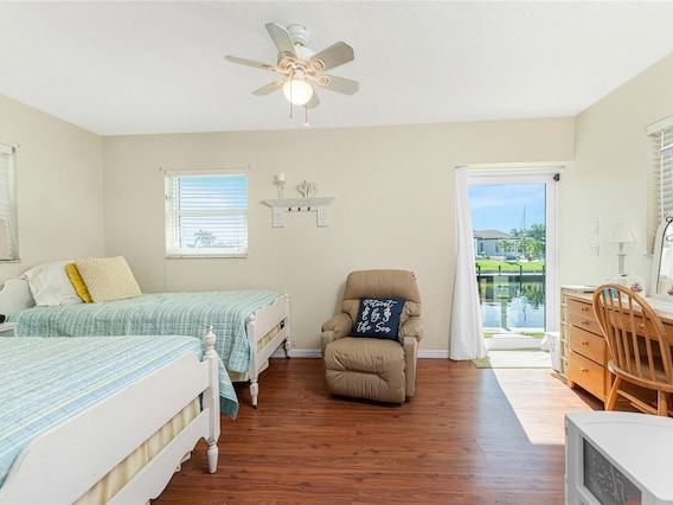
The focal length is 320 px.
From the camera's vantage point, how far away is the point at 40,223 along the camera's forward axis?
3149 millimetres

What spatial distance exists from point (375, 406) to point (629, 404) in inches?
75.7

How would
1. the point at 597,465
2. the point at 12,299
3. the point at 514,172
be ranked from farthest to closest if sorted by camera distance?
the point at 514,172, the point at 12,299, the point at 597,465

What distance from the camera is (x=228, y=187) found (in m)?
3.75

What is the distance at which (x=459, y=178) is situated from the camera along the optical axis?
133 inches

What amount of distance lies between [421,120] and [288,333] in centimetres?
270

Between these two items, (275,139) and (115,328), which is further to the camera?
(275,139)

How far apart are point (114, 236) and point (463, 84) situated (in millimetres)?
4026

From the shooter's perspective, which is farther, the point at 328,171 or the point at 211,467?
the point at 328,171

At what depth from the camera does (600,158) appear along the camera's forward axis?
2.83 meters

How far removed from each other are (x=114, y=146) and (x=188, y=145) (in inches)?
34.7

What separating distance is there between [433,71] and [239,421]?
9.64ft

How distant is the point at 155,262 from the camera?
12.4ft

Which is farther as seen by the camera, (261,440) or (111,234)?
(111,234)

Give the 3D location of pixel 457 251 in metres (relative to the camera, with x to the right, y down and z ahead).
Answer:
(1.33, 0.00, 3.38)

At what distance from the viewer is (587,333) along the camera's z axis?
2373mm

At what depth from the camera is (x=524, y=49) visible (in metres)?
2.07

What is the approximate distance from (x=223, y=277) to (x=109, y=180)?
68.7 inches

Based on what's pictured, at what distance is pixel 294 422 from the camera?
7.43 feet

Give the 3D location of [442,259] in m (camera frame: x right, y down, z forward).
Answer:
(1.17, 0.07, 3.43)

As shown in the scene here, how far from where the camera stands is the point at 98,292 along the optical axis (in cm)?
297

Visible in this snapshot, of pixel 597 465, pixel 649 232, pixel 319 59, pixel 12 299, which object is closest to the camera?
pixel 597 465

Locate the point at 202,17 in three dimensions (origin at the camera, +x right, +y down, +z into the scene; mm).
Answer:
(-768, -1355, 1876)
